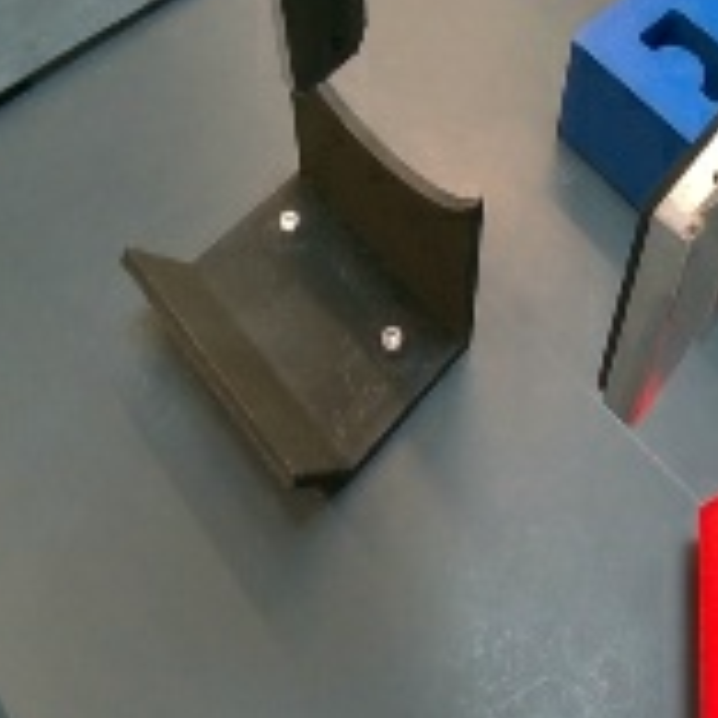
How far apart are the point at column 554, row 513 and the point at column 62, row 370 in real space, point to point in centimetres?
23.0 centimetres

Give me the range from the camera to the point at column 186, row 609. Report lengths in centimetres.
29.5 centimetres

The point at column 609, row 711 and the point at column 480, row 296: distance in centimetres?
15.4 centimetres

Depth-wise, the point at column 554, row 513 or the point at column 62, row 370: which comes first?
the point at column 554, row 513

the depth at the point at column 480, row 296 in centimetres?
35.1 centimetres

How far does the point at column 609, row 711 lie from the point of view of this shot in centimetres?
26.6 centimetres

